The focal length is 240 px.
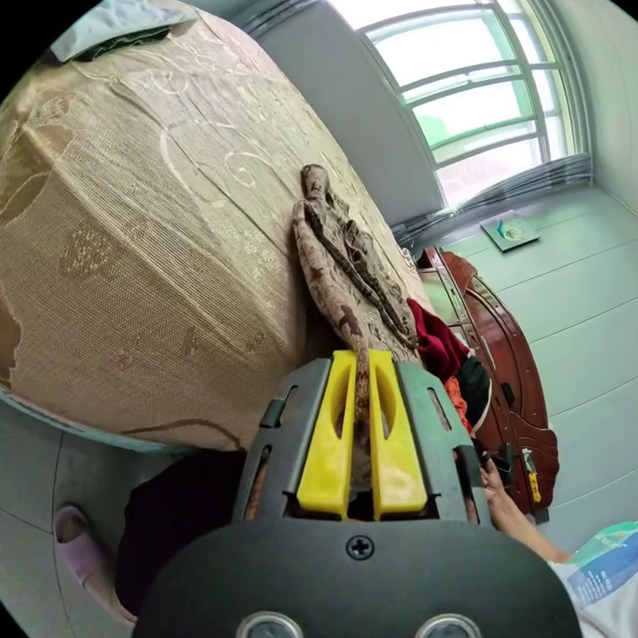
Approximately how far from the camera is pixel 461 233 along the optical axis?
256.0 centimetres

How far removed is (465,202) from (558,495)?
296.4 cm

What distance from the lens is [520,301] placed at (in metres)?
1.708

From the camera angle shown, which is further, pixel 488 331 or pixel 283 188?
pixel 488 331

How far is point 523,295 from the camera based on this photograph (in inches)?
67.61

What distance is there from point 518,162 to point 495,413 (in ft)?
9.737

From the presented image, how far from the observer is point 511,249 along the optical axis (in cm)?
202.2

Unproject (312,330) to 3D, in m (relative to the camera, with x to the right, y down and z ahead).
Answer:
(-0.008, 0.013, 0.282)

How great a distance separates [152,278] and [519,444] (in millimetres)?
1767

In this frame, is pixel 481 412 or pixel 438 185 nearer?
pixel 481 412

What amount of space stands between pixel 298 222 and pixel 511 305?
221.1cm

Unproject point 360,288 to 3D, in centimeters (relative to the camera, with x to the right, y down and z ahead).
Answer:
(8.6, -6.6, 51.6)

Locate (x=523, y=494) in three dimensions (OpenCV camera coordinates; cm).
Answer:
(114.9, 97.5, 82.8)

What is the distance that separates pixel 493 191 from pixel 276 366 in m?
3.214

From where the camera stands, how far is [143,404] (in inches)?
6.34

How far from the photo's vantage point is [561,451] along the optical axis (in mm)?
928

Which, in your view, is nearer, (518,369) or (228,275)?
(228,275)

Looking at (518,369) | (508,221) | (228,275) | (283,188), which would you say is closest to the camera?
(228,275)

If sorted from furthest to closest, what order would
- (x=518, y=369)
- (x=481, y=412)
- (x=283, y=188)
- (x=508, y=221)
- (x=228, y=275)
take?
1. (x=508, y=221)
2. (x=518, y=369)
3. (x=481, y=412)
4. (x=283, y=188)
5. (x=228, y=275)

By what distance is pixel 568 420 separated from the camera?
0.996 m

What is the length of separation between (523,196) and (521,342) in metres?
2.047

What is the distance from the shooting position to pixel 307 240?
31.2cm

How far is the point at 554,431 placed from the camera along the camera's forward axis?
102.6 cm
